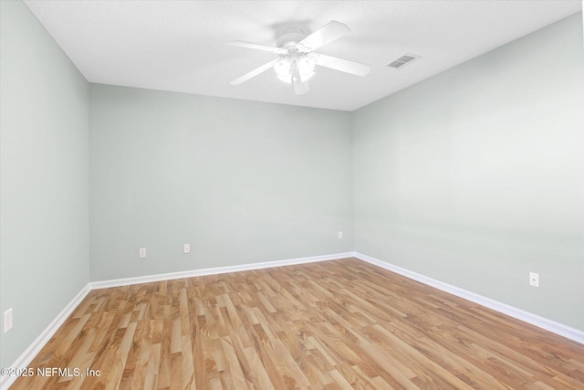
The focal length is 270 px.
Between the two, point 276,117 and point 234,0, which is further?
point 276,117

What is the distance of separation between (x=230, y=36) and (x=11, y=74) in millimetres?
1467

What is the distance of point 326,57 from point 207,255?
112 inches

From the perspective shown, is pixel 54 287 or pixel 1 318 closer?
pixel 1 318

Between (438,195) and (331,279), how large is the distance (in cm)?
164

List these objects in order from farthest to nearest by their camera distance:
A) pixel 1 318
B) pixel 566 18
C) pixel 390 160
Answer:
pixel 390 160 > pixel 566 18 > pixel 1 318

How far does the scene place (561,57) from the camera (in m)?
2.10

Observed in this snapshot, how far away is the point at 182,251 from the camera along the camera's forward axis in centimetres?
354

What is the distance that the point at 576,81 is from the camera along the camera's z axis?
2021mm

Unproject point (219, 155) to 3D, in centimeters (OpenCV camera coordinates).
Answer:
(-101, -55, 374)

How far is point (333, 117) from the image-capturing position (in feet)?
14.7

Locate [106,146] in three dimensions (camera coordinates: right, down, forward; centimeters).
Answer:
(-223, -58, 322)

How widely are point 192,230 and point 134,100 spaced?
5.83 ft

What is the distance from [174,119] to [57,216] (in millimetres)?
1770

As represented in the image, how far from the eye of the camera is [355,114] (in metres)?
4.53

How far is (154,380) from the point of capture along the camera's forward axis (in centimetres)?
161

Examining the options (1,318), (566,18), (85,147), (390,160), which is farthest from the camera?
(390,160)

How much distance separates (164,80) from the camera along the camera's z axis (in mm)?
3131

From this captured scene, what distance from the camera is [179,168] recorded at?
11.6 feet

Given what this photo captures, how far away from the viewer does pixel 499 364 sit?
5.74 ft

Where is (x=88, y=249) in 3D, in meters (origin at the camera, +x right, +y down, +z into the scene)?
(-2.37, 0.64, 3.13)

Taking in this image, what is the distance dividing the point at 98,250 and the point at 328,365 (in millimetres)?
2958
